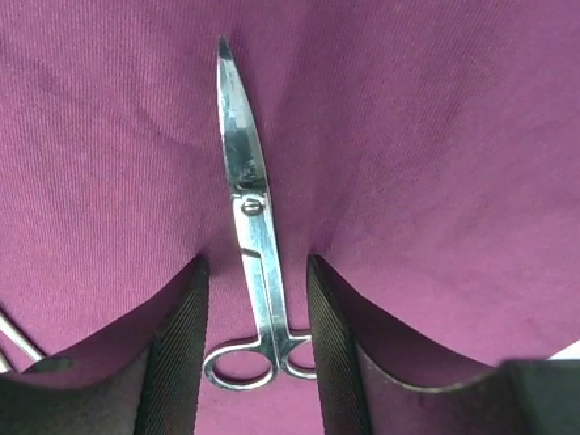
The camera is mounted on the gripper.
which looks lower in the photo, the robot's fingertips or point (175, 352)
point (175, 352)
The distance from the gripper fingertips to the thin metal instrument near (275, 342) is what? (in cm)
4 centimeters
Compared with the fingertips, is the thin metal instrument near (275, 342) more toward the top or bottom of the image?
bottom
